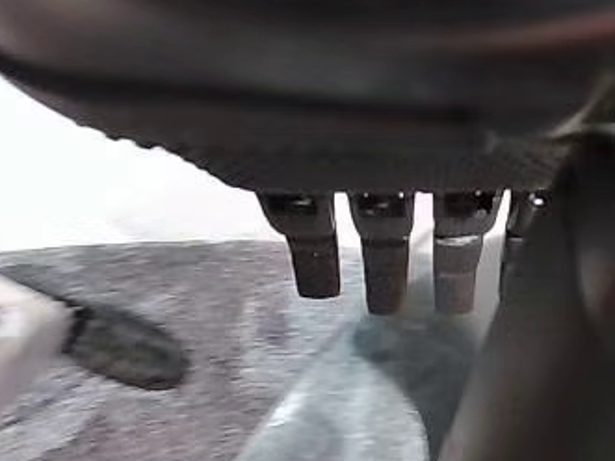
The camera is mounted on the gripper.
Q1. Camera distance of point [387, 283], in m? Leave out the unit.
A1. 0.160

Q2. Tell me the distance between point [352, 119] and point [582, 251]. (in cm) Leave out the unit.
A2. 2.9

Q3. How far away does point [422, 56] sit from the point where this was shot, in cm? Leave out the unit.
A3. 5.6

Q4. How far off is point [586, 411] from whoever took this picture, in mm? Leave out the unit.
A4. 56

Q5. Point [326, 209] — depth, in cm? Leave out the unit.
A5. 13.1

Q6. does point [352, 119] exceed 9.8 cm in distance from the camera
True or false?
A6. false

